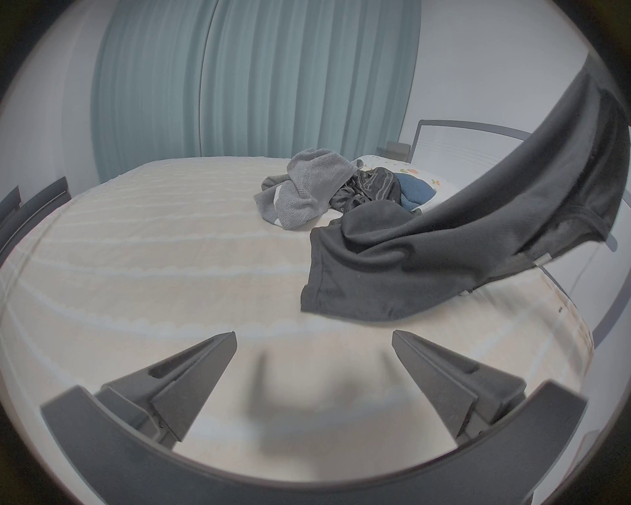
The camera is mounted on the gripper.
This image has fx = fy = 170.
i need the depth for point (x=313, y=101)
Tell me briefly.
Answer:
Its depth is about 103.3cm.
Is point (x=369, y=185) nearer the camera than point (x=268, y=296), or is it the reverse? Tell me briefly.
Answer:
Point (x=268, y=296) is closest.
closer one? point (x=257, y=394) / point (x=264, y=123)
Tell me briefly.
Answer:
Looks like point (x=257, y=394).
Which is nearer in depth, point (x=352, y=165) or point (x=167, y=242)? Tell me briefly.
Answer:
Looks like point (x=167, y=242).
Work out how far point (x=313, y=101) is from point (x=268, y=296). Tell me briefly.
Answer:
146.9cm
